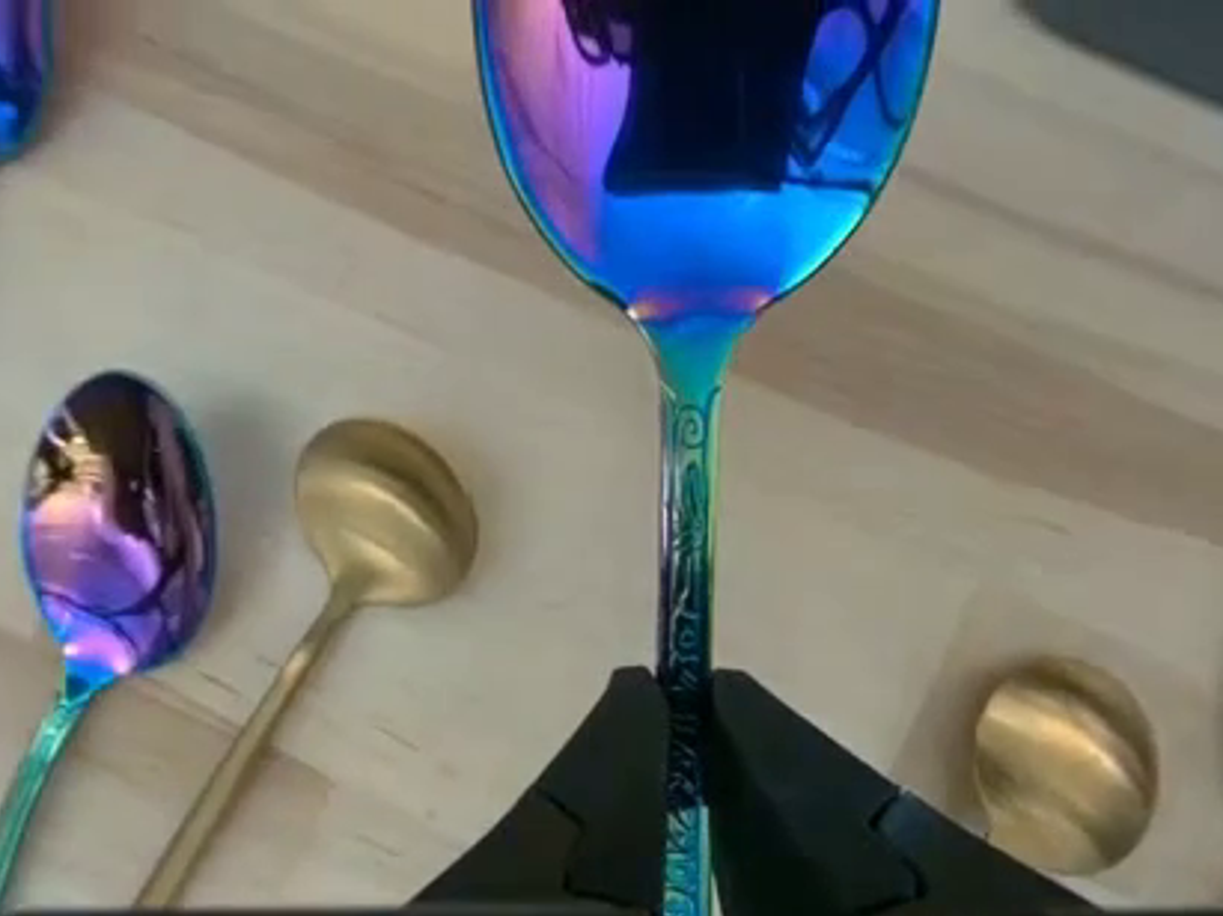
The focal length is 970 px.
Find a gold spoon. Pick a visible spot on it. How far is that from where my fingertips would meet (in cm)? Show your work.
Where the fingertips would meet: at (700, 702), depth ≈ 10.9 cm
Gold spoon: at (1066, 739), depth ≈ 18.7 cm
Ahead = object depth − fingertip depth = 18.7 − 10.9 = 7.8 cm
Right of the fingertips ≈ 7.9 cm
Down from the fingertips ≈ 2.1 cm
Total distance = √(ahead² + right² + down²) = √(7.8² + 7.9² + 2.1²) = 11.3 cm
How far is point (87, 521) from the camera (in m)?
0.176
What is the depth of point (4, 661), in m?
0.207
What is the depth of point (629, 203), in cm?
9.2
